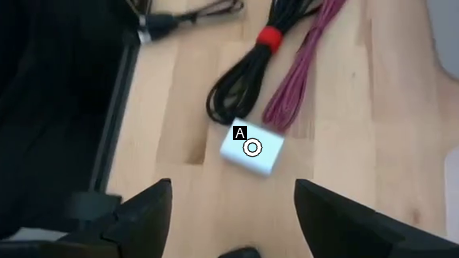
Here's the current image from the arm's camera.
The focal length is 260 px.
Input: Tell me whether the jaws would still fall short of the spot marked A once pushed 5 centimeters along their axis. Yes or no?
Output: Yes.
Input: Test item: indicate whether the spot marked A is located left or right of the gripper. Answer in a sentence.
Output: In the photo, the spot marked A is found to the right of the gripper.
